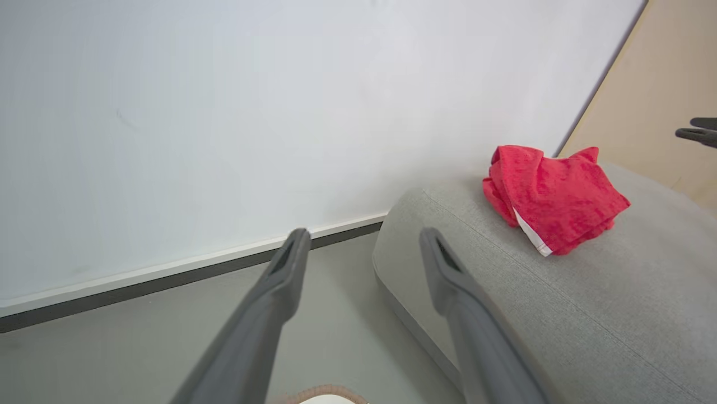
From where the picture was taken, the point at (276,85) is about 49 cm away.
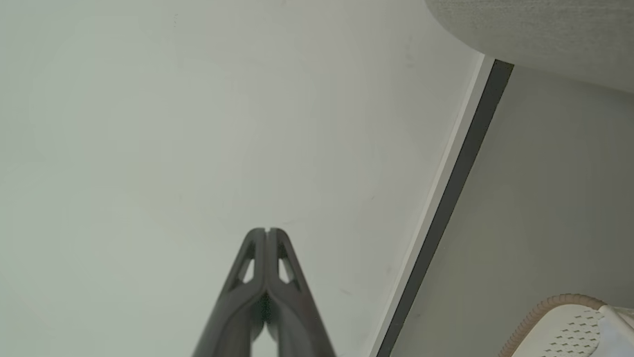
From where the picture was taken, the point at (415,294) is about 88 cm away.
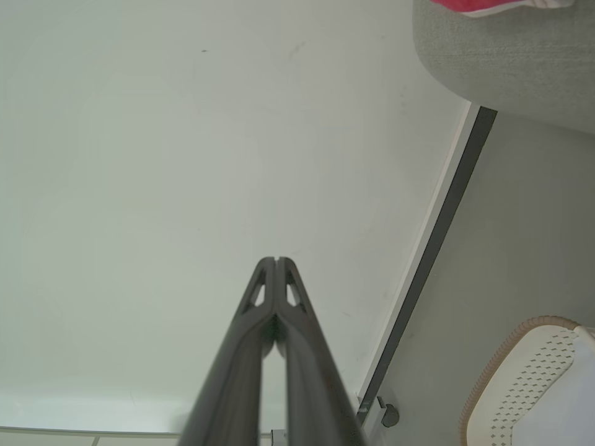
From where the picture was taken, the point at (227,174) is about 65 cm away.
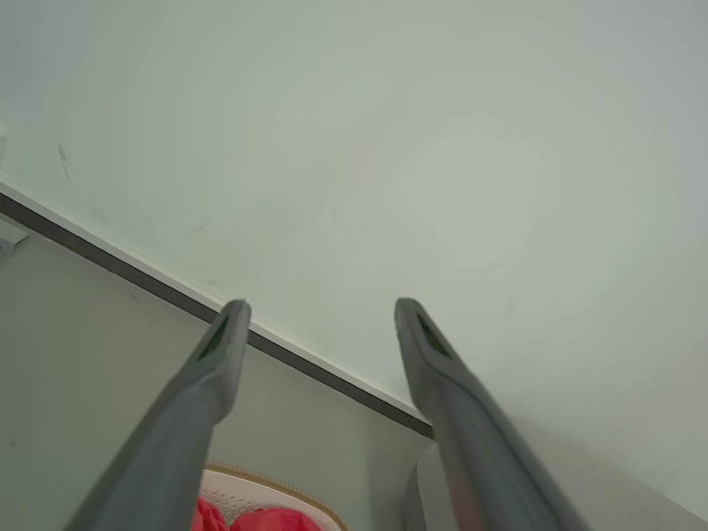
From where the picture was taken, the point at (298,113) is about 59 cm away.
